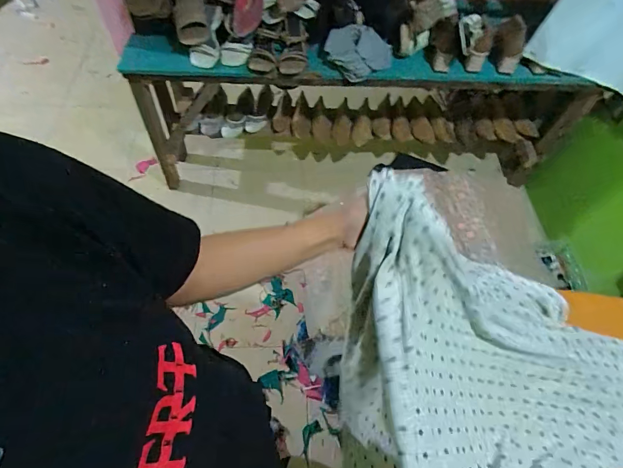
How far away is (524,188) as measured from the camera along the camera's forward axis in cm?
157.3

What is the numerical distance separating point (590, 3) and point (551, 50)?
0.141 m

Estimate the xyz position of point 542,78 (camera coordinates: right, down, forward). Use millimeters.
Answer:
(709, -477, 1128)

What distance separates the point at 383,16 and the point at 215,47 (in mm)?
534

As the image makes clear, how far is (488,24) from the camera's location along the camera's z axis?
106.6cm

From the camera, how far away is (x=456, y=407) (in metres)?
0.497

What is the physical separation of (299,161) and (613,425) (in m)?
1.445

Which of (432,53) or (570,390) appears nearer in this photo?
(570,390)

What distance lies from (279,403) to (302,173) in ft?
3.391

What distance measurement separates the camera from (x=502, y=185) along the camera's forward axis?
1.638 m

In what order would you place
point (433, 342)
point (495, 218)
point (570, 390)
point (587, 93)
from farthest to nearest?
point (495, 218) → point (587, 93) → point (570, 390) → point (433, 342)

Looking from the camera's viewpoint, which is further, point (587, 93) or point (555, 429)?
point (587, 93)

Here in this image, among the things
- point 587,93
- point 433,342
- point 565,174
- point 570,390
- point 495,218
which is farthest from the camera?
point 495,218

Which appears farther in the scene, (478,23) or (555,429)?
(478,23)

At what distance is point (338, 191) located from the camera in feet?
5.938

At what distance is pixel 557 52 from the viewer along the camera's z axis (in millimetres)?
1109

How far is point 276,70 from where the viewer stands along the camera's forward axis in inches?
42.48

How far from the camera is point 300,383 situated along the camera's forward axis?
1248 millimetres

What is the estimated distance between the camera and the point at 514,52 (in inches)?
42.25

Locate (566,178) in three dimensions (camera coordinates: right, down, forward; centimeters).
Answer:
(98.1, -21.4, 141.4)

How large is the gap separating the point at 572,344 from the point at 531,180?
44.84 inches

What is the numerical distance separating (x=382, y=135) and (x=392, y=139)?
48 mm

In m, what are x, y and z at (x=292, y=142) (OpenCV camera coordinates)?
(-0.087, -0.421, 1.687)
